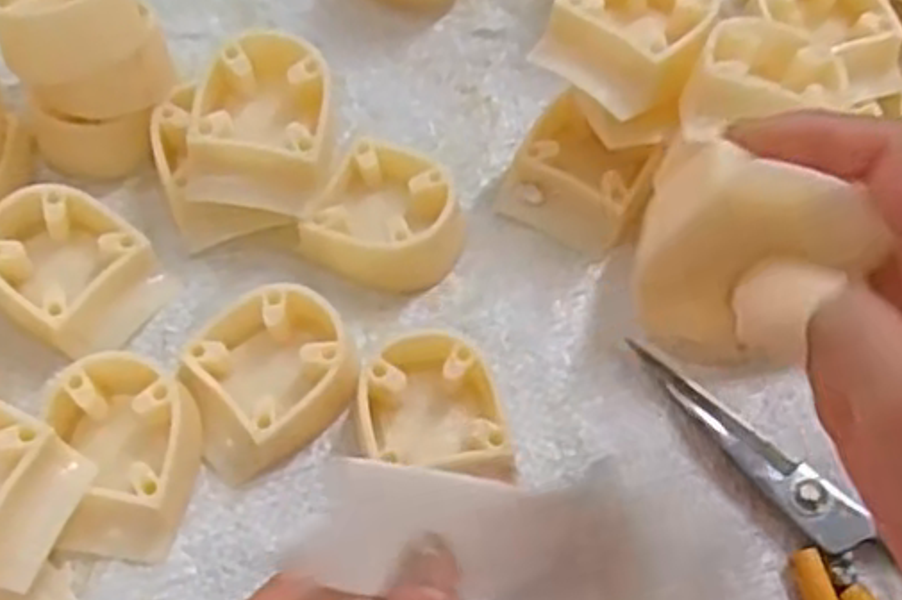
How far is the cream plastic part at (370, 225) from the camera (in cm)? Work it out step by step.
Opposite edges: (325, 188), (457, 259)
Real span ≈ 5.3 cm
Span in the image = √((457 − 325)² + (259 − 188)²) = 150 px
Focal length ≈ 1100 px
Distance = focal length × real span ÷ span in the image = 1100 × 5.3 ÷ 150 = 38.9 cm
